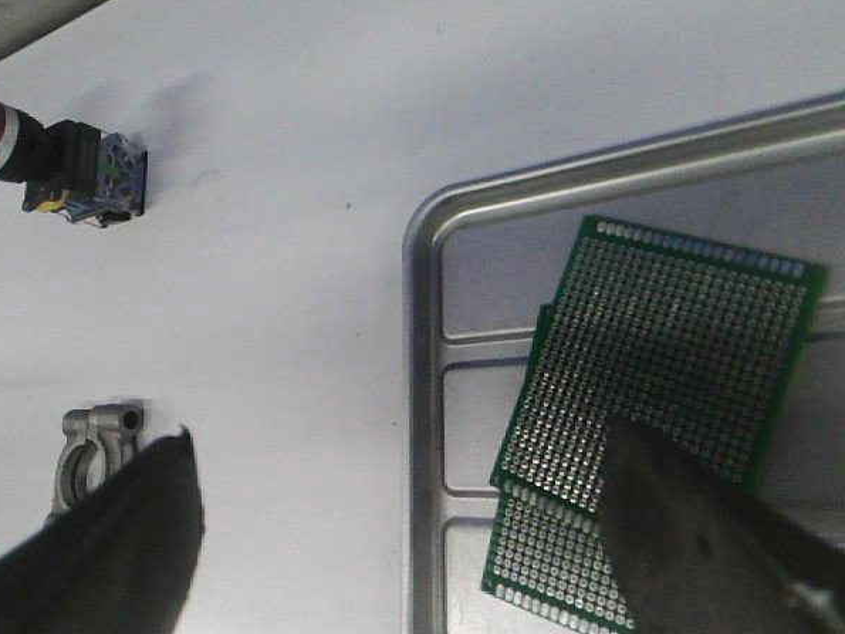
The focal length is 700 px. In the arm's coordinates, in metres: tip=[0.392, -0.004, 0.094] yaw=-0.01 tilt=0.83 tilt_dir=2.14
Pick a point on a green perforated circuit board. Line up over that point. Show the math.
Green perforated circuit board: pixel (672, 331)
Spot straight below the gripper: (572, 490)
Error right in the image: about 0.031 m
Error up in the image: about 0.038 m
Image right, in the arm's axes = (cos(yaw), sin(yaw)) = (cos(-0.01), sin(-0.01)) = (1.000, -0.010)
Image up, in the arm's axes = (-sin(yaw), cos(yaw)) = (0.010, 1.000)
Move = error right * image right + error up * image up = 0.031 * (1.000, -0.010) + 0.038 * (0.010, 1.000) = (0.031, 0.038) m
Target = tip + move = (0.392, -0.004) + (0.031, 0.038) = (0.423, 0.034) m
Distance to move = sqrt(0.031^2 + 0.038^2) = 0.049 m
Lined up before moving (within 0.02 m)? 0.049 >= 0.02, so no
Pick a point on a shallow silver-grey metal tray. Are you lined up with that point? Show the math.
Shallow silver-grey metal tray: pixel (757, 182)
Spot straight below the gripper: (572, 490)
Error right in the image: about 0.056 m
Error up in the image: about 0.075 m
Image right, in the arm's axes = (cos(yaw), sin(yaw)) = (cos(-0.01), sin(-0.01)) = (1.000, -0.010)
Image up, in the arm's axes = (-sin(yaw), cos(yaw)) = (0.010, 1.000)
Move = error right * image right + error up * image up = 0.056 * (1.000, -0.010) + 0.075 * (0.010, 1.000) = (0.057, 0.074) m
Target = tip + move = (0.392, -0.004) + (0.057, 0.074) = (0.449, 0.070) m
Distance to move = sqrt(0.057^2 + 0.074^2) = 0.093 m
Lined up (within 0.02 m)? 0.093 >= 0.02, so no
